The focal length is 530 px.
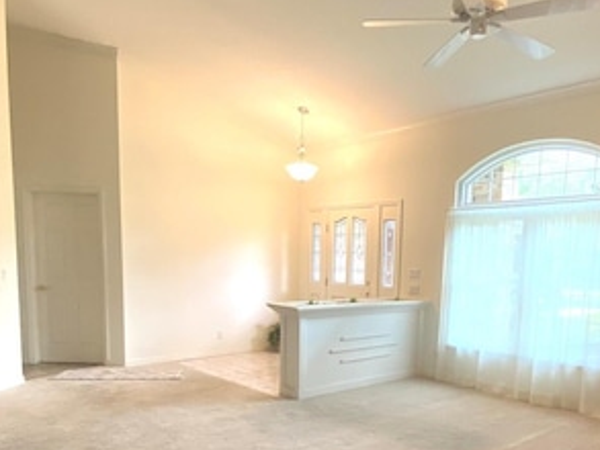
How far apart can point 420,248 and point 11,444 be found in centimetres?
443

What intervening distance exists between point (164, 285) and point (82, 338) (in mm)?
1155

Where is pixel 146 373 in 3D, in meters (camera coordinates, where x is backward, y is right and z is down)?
(-6.20, -1.72, 1.76)

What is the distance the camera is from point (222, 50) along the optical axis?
6080 millimetres

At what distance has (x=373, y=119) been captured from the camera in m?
6.65

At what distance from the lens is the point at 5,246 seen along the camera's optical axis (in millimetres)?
5621

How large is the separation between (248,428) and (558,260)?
3.18m

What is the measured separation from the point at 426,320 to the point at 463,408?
159 cm

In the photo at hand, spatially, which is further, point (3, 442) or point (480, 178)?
point (480, 178)

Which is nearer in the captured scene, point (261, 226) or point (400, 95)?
point (400, 95)

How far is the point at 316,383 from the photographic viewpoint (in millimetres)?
5165

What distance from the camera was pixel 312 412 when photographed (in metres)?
4.55

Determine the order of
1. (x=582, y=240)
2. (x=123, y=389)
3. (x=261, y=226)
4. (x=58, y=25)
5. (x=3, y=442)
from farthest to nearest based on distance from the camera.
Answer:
(x=261, y=226)
(x=58, y=25)
(x=123, y=389)
(x=582, y=240)
(x=3, y=442)

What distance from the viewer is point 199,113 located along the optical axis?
293 inches

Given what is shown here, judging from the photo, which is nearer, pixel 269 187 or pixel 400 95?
pixel 400 95

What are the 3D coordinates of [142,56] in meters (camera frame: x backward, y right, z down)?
(-6.86, -1.70, -1.80)

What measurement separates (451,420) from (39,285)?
5.14m

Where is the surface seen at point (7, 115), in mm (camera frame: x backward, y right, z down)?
(-5785, -2691, -928)

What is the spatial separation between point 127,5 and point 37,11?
1148 millimetres

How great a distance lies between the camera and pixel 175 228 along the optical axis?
7142 mm

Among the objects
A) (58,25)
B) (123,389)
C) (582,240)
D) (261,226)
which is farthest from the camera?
(261,226)

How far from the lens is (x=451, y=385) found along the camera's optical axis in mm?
5556

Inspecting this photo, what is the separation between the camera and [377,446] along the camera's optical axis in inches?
142
